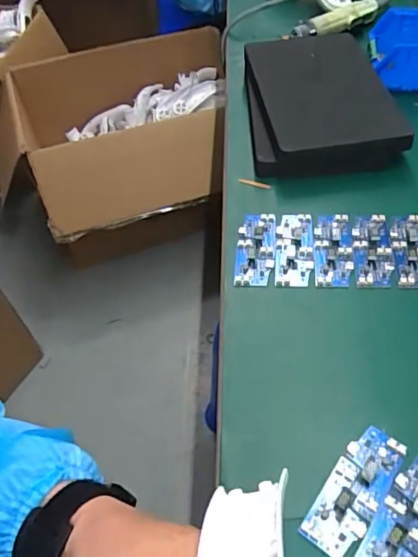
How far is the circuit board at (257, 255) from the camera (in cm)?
49.5
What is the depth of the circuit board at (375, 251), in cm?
49.1
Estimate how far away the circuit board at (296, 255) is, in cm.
49.5
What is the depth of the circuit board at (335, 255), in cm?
49.4
